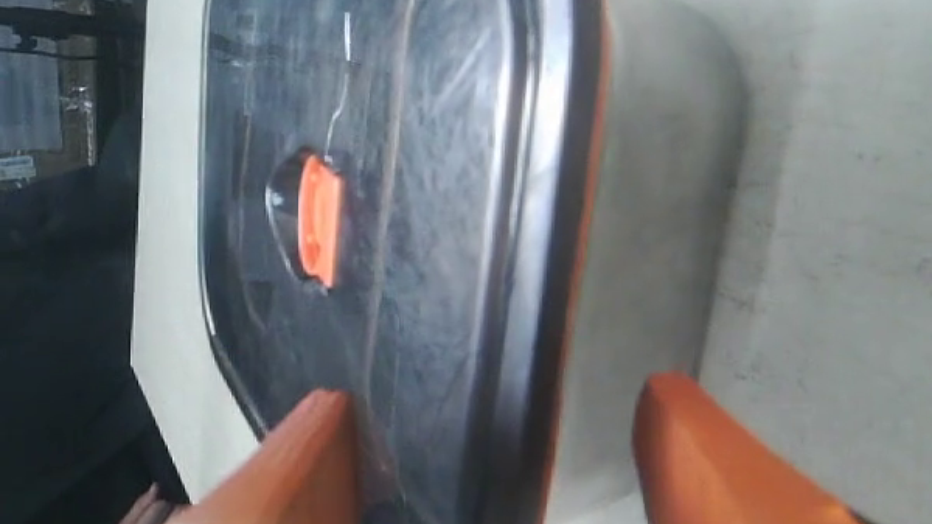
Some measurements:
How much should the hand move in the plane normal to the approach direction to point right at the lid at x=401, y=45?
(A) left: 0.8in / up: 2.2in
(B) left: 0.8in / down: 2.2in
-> (A) left: 0.8in / up: 2.2in
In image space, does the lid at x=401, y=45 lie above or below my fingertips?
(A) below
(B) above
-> (B) above
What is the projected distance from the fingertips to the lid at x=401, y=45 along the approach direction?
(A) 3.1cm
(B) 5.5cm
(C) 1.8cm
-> (B) 5.5cm
